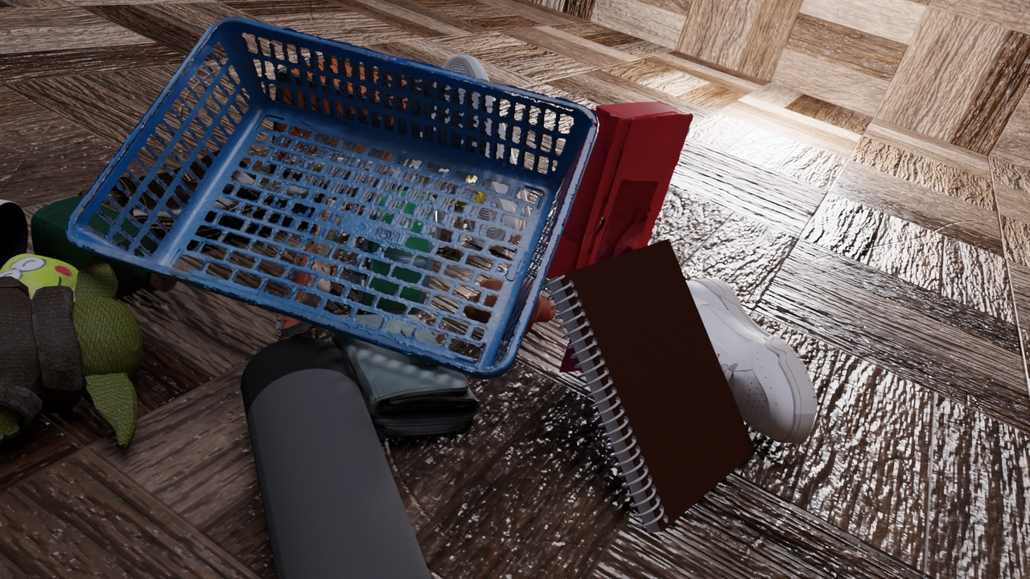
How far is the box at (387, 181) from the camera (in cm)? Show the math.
Edge pixels: (266, 171), (506, 184)
Actual size across the view ~ 27.3 cm
Apparent size = sqrt((506 - 266)**2 + (184 - 171)**2) = 240 px
Focal length ~ 740 px
Distance = focal length * actual size / apparent size = 740 * 27.3 / 240 = 84.2 cm
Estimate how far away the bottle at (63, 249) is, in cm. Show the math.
Edge pixels: (31, 218), (175, 282)
Actual size across the view ~ 14.2 cm
Apparent size = sqrt((175 - 31)**2 + (282 - 218)**2) = 158 px
Distance = focal length * actual size / apparent size = 740 * 14.2 / 158 = 66.5 cm
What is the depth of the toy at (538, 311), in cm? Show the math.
Edge pixels: (469, 297), (552, 319)
Actual size across the view ~ 9.0 cm
Apparent size = sqrt((552 - 469)**2 + (319 - 297)**2) = 86 px
Distance = focal length * actual size / apparent size = 740 * 9.0 / 86 = 77.4 cm
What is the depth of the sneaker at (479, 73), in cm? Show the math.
Edge pixels: (457, 54), (527, 197)
Actual size across the view ~ 20.1 cm
Apparent size = sqrt((527 - 457)**2 + (197 - 54)**2) = 159 px
Distance = focal length * actual size / apparent size = 740 * 20.1 / 159 = 93.5 cm
